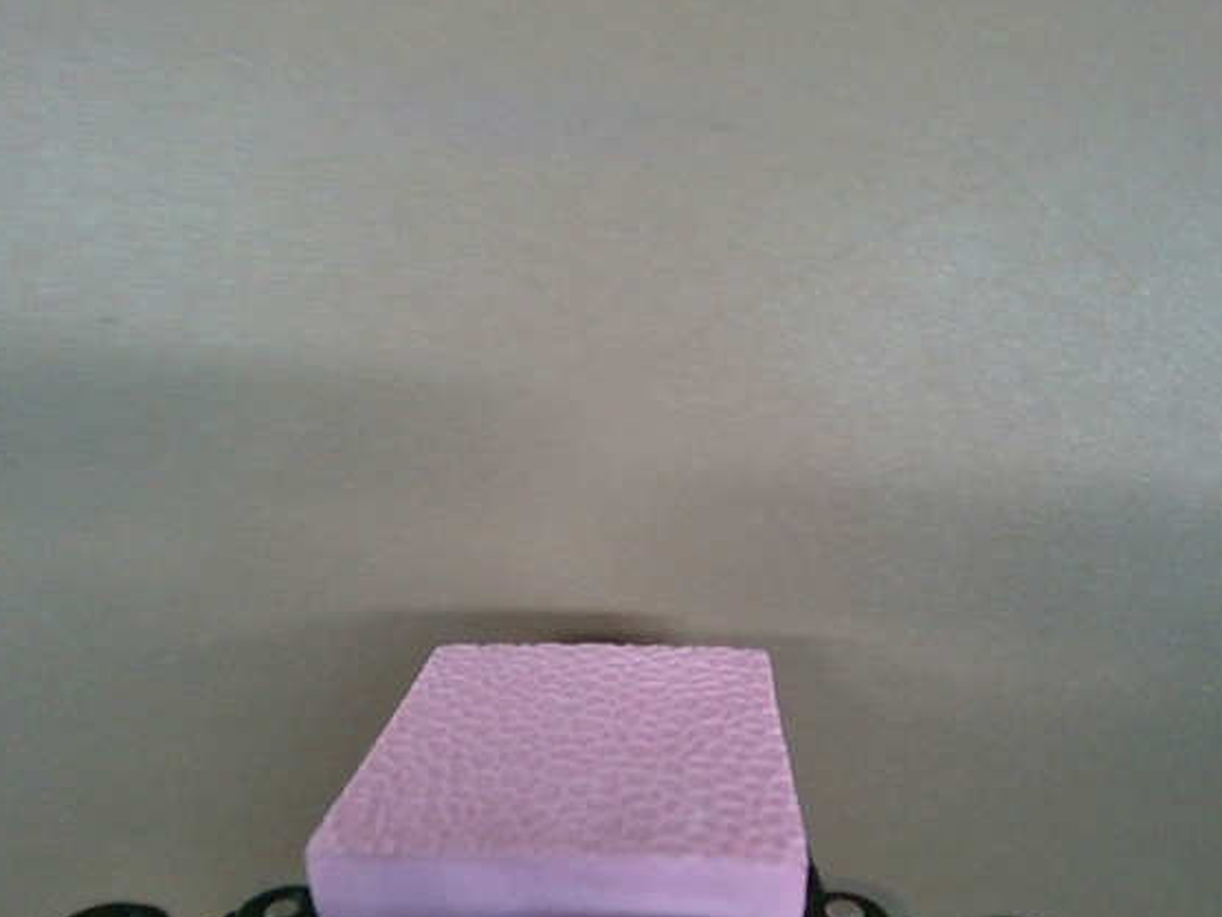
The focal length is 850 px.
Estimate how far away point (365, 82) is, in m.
0.16
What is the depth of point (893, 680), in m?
0.19
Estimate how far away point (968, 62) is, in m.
0.17
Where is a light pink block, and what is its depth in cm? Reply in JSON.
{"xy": [543, 781], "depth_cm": 11.1}
